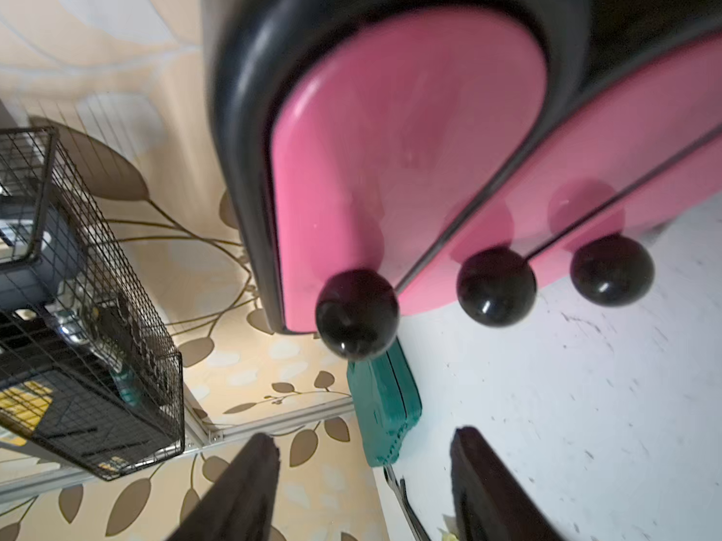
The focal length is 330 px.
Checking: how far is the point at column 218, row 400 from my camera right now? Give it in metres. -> 0.748 m
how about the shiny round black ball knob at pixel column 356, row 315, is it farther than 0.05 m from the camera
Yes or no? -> Yes
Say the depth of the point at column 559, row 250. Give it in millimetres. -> 140 mm
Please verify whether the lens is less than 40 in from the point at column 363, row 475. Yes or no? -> Yes
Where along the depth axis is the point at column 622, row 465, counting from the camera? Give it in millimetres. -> 193 mm
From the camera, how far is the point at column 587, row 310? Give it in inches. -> 7.9 in
